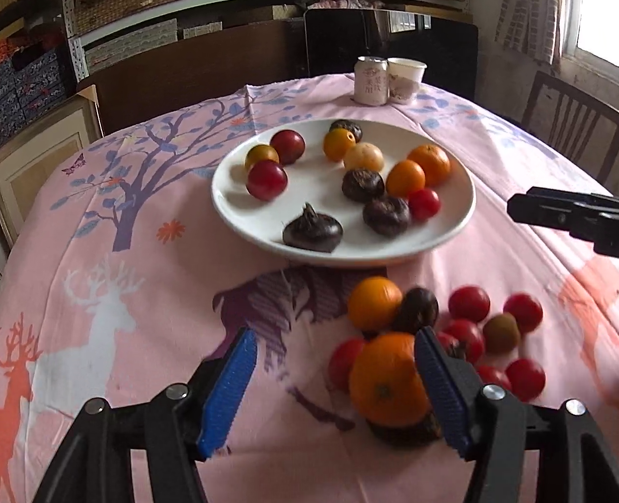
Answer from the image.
- Can you tell me which is farther away, the spot at pixel column 384, row 152 or the spot at pixel column 231, row 91?
= spot at pixel column 231, row 91
- In this photo, does the spot at pixel column 558, row 169 lie less than 20 centimeters from the point the shot was taken from? (Y/N)
= N
- What's the distance to the spot at pixel column 200, row 259 from the camera position, in centimeters? Leave out the unit.
= 25.2
- Which is more close to camera, the spot at pixel column 189, row 69 or the spot at pixel column 420, row 249?
= spot at pixel column 420, row 249
- Work out how far the spot at pixel column 339, row 311 is from the camera's viewpoint. Answer in centimeters. Leave out the unit.
= 21.0
